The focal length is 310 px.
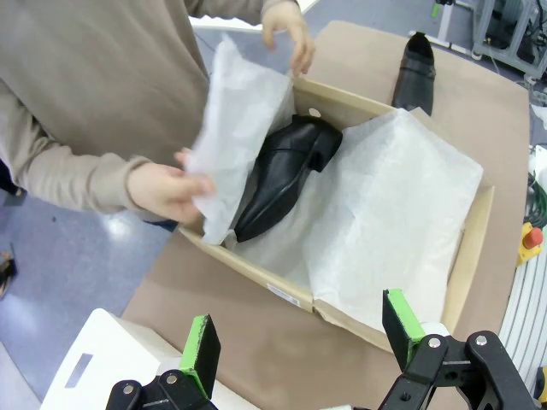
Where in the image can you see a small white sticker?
[282, 295]

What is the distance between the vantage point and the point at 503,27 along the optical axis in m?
1.538

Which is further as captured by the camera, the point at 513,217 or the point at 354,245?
the point at 513,217

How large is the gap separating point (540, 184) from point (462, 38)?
2.119 metres

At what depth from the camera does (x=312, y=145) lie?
0.489 metres

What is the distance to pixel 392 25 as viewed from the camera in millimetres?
2072

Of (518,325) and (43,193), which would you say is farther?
(518,325)

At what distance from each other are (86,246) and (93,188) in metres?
1.656

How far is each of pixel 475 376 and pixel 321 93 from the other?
20.14 inches

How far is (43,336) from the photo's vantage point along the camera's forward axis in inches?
59.64

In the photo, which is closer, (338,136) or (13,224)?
(338,136)

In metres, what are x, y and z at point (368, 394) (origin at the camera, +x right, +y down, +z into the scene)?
(0.144, 0.279, 0.398)

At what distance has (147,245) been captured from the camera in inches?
64.91

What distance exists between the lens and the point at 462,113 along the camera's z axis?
58.2 cm

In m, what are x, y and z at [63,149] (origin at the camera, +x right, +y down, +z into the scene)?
(-0.337, -0.097, 0.413)

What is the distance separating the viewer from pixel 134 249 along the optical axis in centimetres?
165.3

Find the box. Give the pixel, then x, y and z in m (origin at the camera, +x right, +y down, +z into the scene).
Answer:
(469, 251), at (0.325, 0.069, 0.442)

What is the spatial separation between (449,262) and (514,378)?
1.487ft

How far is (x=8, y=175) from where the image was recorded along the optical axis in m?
1.876
